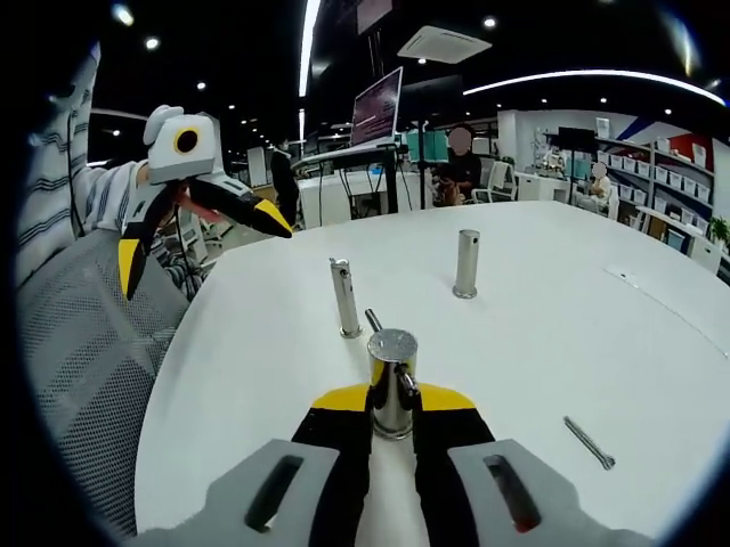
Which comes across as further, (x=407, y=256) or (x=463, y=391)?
(x=407, y=256)

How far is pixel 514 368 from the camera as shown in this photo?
0.467ft

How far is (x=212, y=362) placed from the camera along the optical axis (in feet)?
0.535

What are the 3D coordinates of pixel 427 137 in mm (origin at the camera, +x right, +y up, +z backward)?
(348, 1071, -1587)

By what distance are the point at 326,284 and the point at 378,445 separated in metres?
0.199

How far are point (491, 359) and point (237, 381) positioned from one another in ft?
0.620

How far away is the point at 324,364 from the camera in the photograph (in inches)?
6.53

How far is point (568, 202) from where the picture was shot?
8.697 ft

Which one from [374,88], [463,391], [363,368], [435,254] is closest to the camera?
[463,391]

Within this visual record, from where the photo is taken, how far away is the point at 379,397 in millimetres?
98

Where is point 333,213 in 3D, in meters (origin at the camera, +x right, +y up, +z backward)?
(-0.378, 0.515, -1.847)

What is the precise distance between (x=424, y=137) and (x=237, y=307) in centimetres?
182.3

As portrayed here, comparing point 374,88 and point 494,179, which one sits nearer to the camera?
point 374,88

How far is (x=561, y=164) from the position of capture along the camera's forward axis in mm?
2864

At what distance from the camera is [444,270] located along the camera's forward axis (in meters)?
0.285

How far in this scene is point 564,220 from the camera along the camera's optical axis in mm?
502

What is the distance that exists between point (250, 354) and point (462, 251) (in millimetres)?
209

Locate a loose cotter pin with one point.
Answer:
(590, 442)
